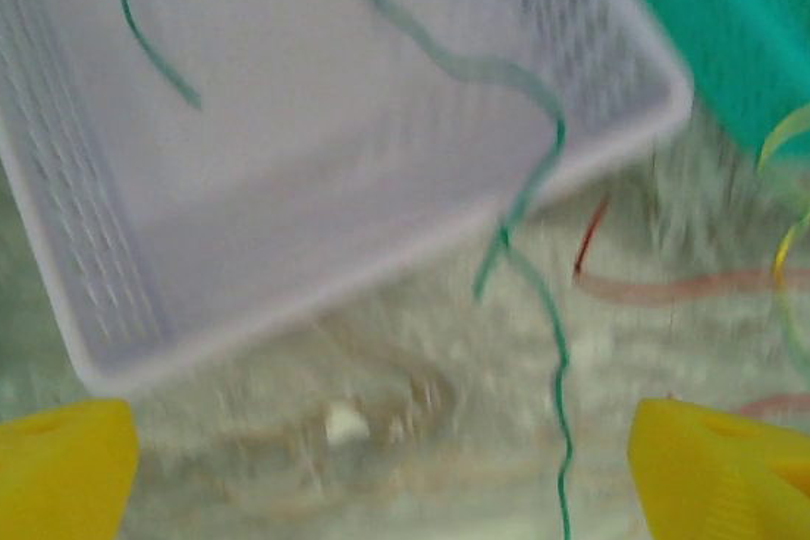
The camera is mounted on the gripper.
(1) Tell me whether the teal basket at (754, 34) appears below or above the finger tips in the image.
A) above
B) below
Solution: A
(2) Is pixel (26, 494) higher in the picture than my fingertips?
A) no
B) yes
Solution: A
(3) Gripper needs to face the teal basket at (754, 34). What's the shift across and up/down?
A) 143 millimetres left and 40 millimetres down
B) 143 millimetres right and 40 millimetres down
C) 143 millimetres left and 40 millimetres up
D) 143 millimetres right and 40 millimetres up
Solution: D
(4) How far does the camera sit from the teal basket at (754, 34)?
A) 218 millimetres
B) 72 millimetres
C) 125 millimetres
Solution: A
